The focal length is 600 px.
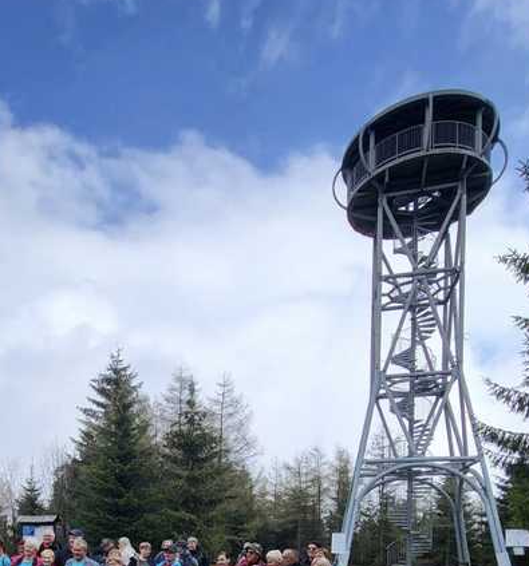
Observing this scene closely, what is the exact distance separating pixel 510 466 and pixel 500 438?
0.58 m

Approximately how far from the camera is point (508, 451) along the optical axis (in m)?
12.5

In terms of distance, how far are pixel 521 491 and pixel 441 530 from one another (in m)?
36.8

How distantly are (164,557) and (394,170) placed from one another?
76.0ft

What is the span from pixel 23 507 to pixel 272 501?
1791cm

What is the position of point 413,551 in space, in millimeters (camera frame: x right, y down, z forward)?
(6502, 11873, 26337)

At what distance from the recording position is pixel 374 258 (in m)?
29.3

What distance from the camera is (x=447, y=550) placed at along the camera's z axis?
143 ft

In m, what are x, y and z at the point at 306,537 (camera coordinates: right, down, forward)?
(2.95, 18.27, 42.25)

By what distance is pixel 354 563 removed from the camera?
146ft

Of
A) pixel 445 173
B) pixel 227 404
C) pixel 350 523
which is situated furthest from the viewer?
pixel 227 404

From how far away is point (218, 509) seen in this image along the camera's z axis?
91.7 feet

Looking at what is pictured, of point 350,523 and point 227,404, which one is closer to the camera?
point 350,523

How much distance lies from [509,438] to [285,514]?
107ft

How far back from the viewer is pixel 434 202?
1183 inches

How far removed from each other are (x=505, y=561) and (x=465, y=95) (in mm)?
19301

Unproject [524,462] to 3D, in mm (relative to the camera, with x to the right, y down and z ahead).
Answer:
(5164, 3625, 12375)

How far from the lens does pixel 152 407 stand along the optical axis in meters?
37.1

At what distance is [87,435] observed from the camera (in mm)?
32665

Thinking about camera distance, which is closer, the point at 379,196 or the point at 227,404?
the point at 379,196

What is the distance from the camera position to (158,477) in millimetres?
28432

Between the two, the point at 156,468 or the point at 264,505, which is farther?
the point at 264,505

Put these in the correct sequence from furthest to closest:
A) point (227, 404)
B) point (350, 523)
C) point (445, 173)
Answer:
point (227, 404), point (445, 173), point (350, 523)
